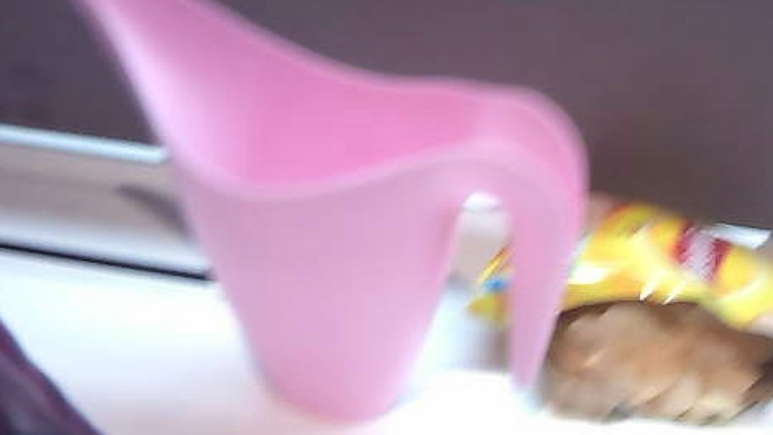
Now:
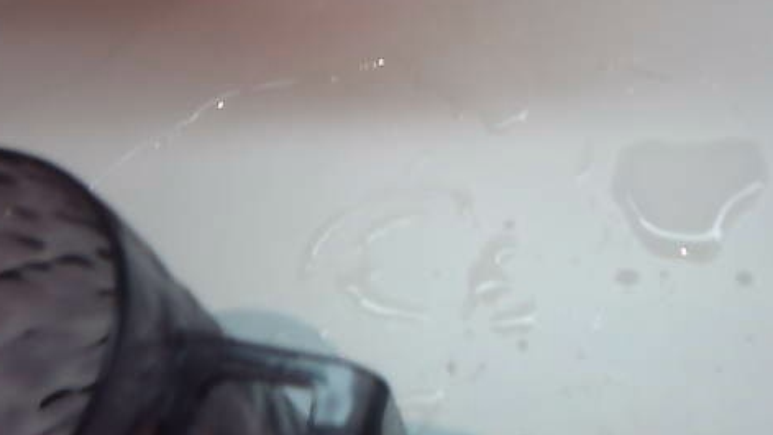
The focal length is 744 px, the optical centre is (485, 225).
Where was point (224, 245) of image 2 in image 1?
out of view
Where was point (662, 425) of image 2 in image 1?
out of view
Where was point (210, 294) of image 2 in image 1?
out of view
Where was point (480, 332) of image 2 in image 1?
out of view
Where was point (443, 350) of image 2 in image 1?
out of view
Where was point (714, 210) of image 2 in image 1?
out of view
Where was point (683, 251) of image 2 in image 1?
out of view
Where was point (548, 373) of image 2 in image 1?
out of view
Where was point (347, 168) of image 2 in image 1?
out of view
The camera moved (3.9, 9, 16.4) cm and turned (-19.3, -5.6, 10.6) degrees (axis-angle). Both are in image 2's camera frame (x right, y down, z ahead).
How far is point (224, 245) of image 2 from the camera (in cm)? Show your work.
In image 1: out of view, so can't triangulate
Depth by eye ≈ 22.2 cm
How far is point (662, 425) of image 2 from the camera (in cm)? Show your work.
In image 1: out of view, so can't triangulate
Depth by eye ≈ 17.3 cm
